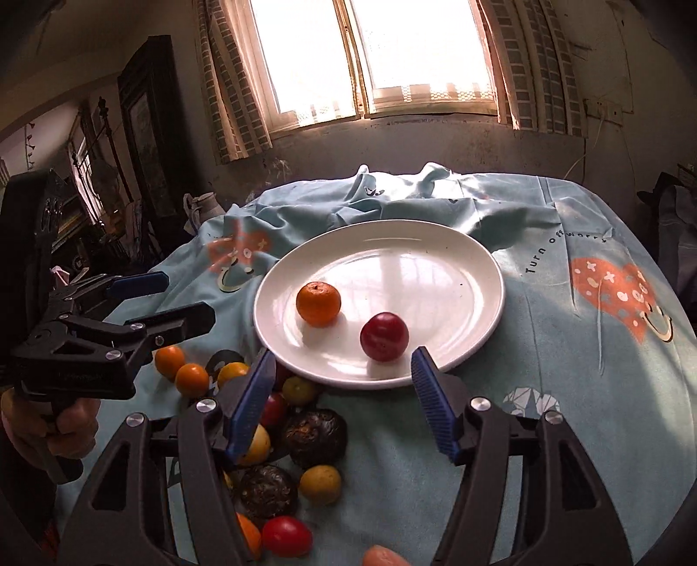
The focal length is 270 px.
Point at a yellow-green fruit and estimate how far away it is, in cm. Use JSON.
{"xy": [320, 484], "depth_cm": 13.0}
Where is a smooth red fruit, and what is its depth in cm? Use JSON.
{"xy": [386, 333], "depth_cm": 19.4}
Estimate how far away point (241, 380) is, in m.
0.091
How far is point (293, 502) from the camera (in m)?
0.129
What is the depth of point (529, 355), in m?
0.176
